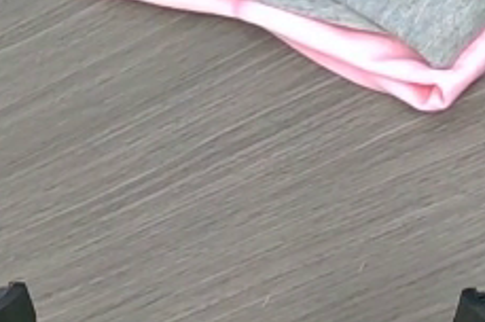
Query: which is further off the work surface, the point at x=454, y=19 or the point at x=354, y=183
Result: point at x=454, y=19
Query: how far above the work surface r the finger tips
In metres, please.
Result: 0.156
